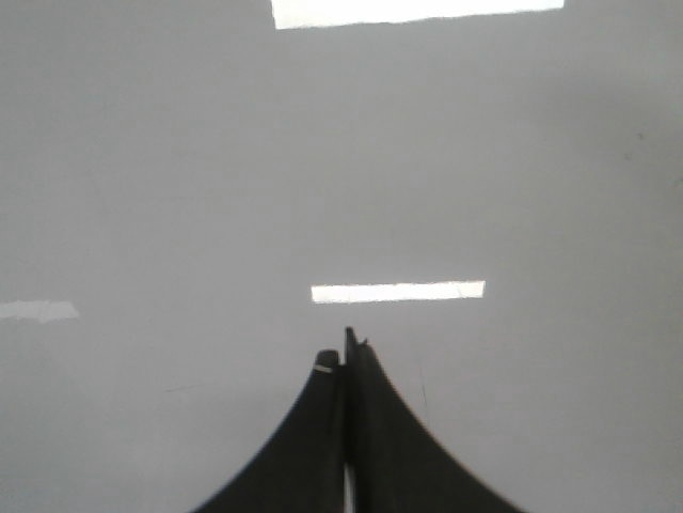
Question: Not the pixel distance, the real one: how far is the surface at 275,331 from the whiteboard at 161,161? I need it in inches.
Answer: Roughly 6.2 in in a straight line.

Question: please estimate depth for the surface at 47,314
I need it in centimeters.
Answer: The depth is 38.5 cm.

